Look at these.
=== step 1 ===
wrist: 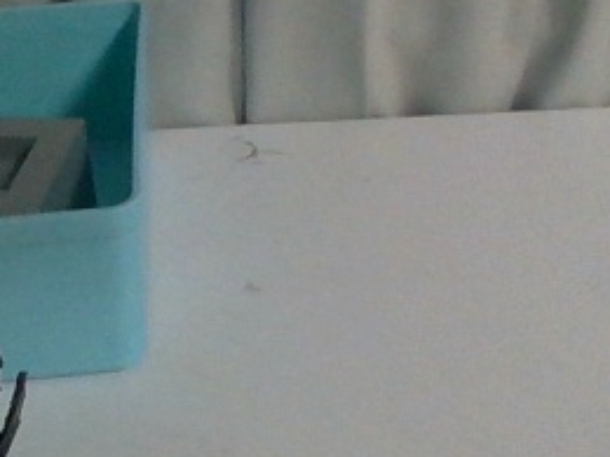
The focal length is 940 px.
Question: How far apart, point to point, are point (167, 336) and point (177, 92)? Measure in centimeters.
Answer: 20.9 cm

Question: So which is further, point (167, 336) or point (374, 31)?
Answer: point (374, 31)

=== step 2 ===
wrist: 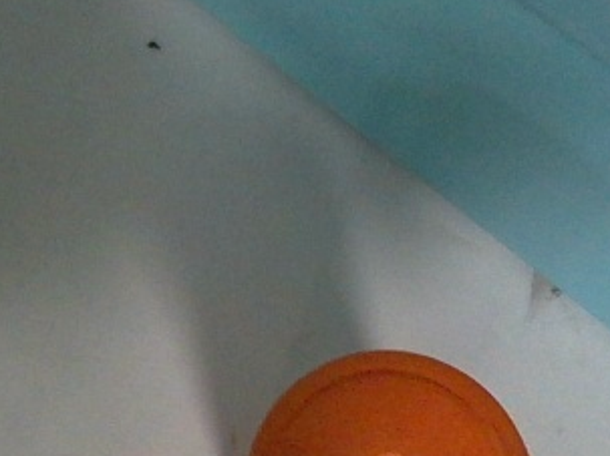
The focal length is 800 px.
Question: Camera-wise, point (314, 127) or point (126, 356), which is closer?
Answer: point (126, 356)

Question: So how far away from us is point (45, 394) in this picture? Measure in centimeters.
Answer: 19.7 cm

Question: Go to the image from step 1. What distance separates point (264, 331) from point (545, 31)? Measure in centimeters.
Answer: 30.4 cm

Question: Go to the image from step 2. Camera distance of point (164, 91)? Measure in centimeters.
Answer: 23.4 cm

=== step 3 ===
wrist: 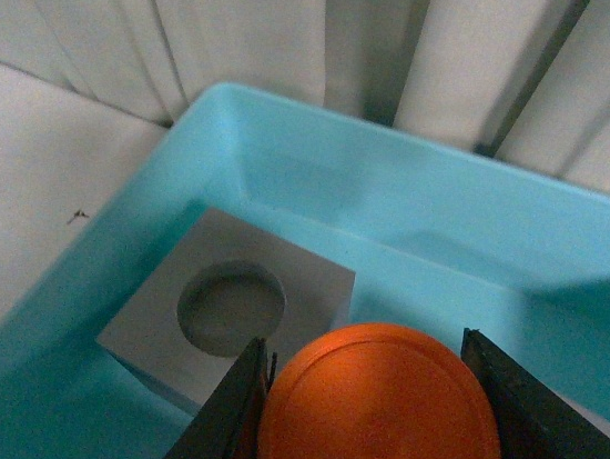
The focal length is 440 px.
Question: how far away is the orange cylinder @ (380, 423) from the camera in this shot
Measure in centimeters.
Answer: 8.0 cm

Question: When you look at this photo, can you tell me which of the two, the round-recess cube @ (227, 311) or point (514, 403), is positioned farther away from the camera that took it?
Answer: the round-recess cube @ (227, 311)

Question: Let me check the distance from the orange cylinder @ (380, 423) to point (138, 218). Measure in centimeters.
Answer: 20.0 cm

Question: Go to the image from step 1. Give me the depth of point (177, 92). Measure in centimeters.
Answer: 63.3 cm

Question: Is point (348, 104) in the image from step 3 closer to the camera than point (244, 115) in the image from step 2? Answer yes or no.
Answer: no

